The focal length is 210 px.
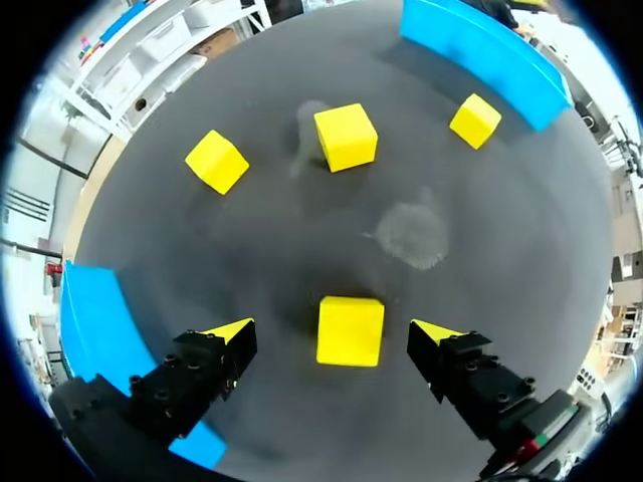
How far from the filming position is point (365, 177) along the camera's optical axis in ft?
0.441

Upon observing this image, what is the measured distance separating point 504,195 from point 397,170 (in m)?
0.097

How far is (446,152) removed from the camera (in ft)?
0.441

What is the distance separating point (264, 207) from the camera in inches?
5.33

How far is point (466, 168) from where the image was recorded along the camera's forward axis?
0.131 m

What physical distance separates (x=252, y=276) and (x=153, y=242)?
10.9 cm

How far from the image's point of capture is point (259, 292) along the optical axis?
127 millimetres

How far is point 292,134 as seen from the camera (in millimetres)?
143

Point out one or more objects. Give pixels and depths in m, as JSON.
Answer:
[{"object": "yellow cube", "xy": [351, 330], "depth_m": 0.090}]

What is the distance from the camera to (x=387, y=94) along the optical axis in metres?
0.146

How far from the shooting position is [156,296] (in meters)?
0.130

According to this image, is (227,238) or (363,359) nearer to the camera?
(363,359)

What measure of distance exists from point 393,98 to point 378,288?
0.512 feet

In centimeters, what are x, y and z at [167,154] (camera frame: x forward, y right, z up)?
(15.1, -16.6, 9.3)

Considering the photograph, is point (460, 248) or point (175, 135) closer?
point (460, 248)

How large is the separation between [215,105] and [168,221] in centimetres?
12.4

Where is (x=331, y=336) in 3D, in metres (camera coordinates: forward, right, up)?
(0.090, 0.000, -0.042)

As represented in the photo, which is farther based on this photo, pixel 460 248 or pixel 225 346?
pixel 460 248
